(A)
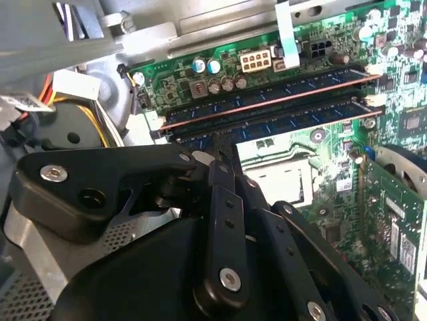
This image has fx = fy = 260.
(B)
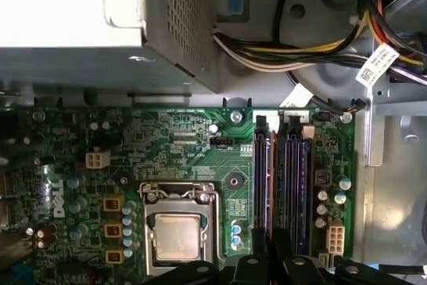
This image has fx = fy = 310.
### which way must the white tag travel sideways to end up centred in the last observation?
Left.

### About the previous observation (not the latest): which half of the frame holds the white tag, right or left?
Left.

